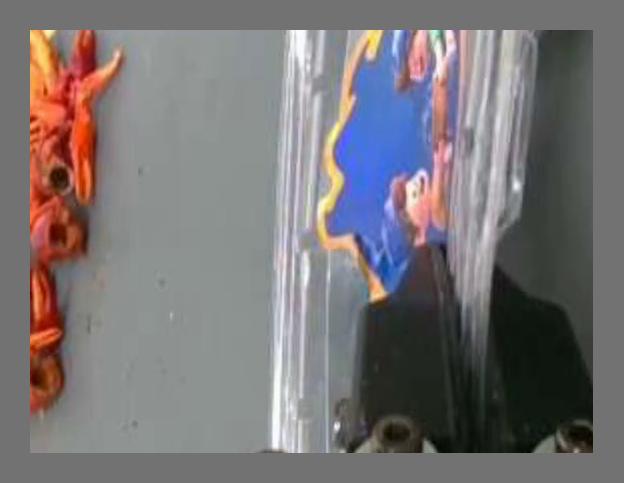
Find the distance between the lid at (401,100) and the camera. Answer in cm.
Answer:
14.5
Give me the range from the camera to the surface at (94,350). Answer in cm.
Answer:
36.9
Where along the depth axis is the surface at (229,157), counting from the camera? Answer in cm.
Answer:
29.1
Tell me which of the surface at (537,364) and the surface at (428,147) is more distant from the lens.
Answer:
surface at (428,147)
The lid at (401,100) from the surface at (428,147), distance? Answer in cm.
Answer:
1.2
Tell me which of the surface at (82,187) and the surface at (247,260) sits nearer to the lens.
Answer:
surface at (247,260)
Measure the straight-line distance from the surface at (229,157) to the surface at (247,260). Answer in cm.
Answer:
4.3
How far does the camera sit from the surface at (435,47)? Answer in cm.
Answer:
13.9
